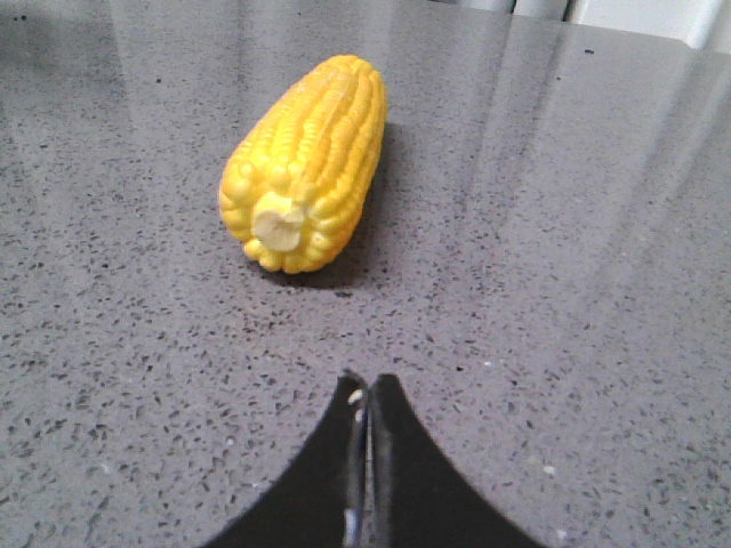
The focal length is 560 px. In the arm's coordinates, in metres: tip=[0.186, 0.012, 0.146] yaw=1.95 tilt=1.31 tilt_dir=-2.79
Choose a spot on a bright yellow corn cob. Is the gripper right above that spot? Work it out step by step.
Bright yellow corn cob: at (295, 182)
Going straight down, the gripper lands at: (359, 515)
Gap right in the picture: about -0.025 m
Gap up in the picture: about 0.086 m
Picture right, in the arm's axes = (cos(yaw), sin(yaw)) = (cos(1.95), sin(1.95)) = (-0.370, 0.929)
Picture up, in the arm's axes = (-sin(yaw), cos(yaw)) = (-0.929, -0.370)
Move = gap right * picture right + gap up * picture up = -0.025 * (-0.370, 0.929) + 0.086 * (-0.929, -0.370) = (-0.071, -0.055) m
Goal = tip + move = (0.186, 0.012) + (-0.071, -0.055) = (0.115, -0.043) m
Distance to move = sqrt((-0.071)^2 + (-0.055)^2) = 0.090 m
Lined up (within 0.02 m)? 0.090 >= 0.02, so no
